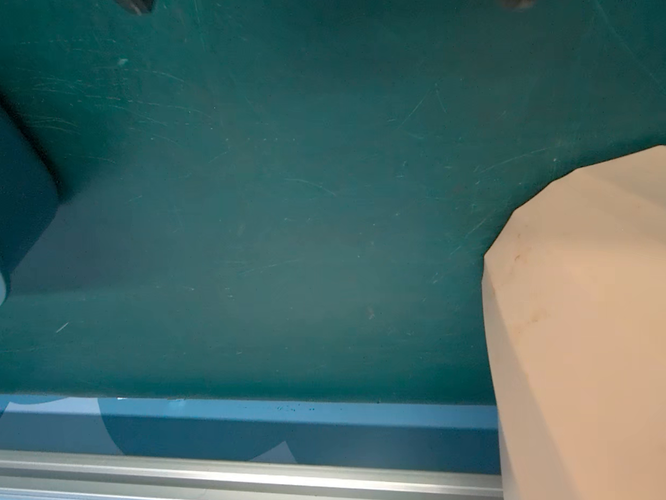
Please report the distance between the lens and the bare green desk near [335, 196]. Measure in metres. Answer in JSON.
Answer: {"result_m": 0.205}
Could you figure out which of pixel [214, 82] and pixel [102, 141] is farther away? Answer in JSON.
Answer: {"result": "pixel [102, 141]"}
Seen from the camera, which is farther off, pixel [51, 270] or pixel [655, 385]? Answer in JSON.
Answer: {"result": "pixel [51, 270]"}
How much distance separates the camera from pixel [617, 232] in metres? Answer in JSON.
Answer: {"result_m": 0.142}
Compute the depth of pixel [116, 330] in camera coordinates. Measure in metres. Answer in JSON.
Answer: {"result_m": 0.314}
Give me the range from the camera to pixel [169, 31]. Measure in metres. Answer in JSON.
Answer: {"result_m": 0.152}
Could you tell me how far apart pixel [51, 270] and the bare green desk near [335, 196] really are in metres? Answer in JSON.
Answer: {"result_m": 0.226}
